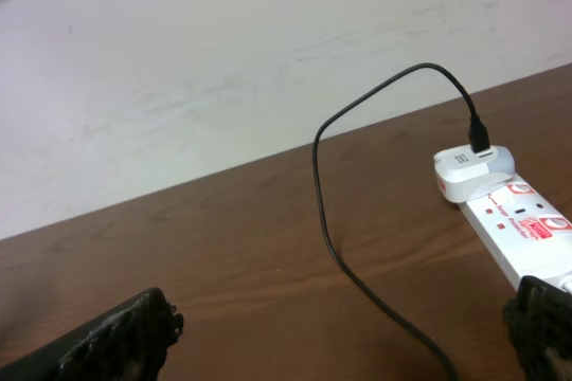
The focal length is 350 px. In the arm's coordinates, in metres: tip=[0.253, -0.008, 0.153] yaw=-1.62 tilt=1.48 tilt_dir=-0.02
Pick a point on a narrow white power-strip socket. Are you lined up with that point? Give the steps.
Narrow white power-strip socket: pixel (526, 227)
Where the gripper would land if it went straight down: below the picture
Offset right in the picture ≈ 0.123 m
Offset up in the picture ≈ 0.162 m
Picture right, in the arm's axes = (cos(yaw), sin(yaw)) = (cos(-1.62), sin(-1.62)) = (-0.049, -0.999)
Picture up, in the arm's axes = (-sin(yaw), cos(yaw)) = (0.999, -0.049)
Move = offset right × picture right + offset up × picture up = 0.123 × (-0.049, -0.999) + 0.162 × (0.999, -0.049) = (0.156, -0.131) m
Goal = tip + move = (0.253, -0.008) + (0.156, -0.131) = (0.409, -0.139) m
Length of the move = √(0.156² + (-0.131)²) = 0.204 m
Lined up (within 0.02 m)? 0.204 ≥ 0.02, so no
